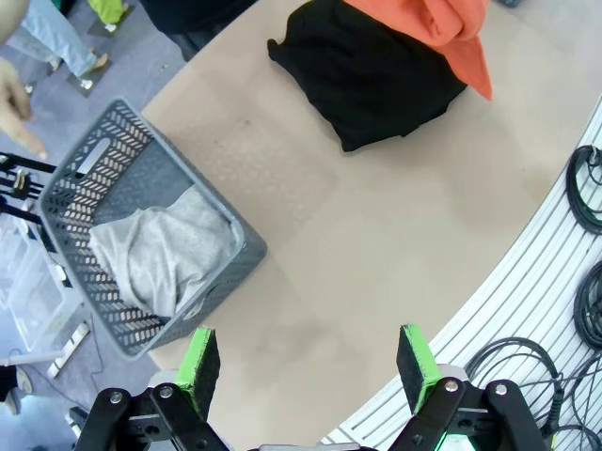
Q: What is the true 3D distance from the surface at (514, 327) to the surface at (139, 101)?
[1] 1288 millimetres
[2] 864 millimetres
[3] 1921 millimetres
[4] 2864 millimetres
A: 3
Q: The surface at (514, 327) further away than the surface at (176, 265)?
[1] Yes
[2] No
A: 1
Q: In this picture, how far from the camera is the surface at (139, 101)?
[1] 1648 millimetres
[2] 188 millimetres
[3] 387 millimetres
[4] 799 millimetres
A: 1
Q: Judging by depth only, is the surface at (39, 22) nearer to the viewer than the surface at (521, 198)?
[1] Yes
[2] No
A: 2
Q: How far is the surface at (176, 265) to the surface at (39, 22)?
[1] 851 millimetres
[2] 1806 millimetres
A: 2
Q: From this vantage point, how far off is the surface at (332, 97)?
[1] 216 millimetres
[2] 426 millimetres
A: 2
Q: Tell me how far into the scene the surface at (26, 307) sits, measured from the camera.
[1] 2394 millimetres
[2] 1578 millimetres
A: 2
